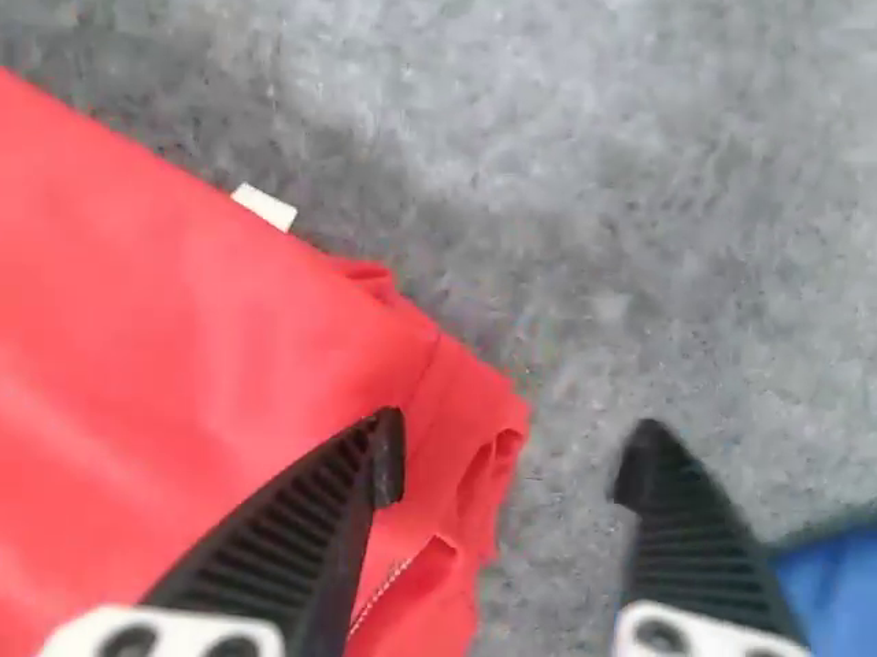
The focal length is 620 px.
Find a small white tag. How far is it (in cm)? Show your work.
Location: (278, 212)
Edge pixels: (233, 191), (292, 221)
Size in pixels = sqrt((292 - 233)^2 + (221 - 191)^2) = 66 px
Real size ≈ 1.6 cm
Distance = focal length * real size / size in pixels = 620 * 1.6 / 66 = 15.0 cm
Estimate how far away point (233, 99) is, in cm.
15.3
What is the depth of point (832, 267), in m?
0.178
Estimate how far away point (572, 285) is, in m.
0.171
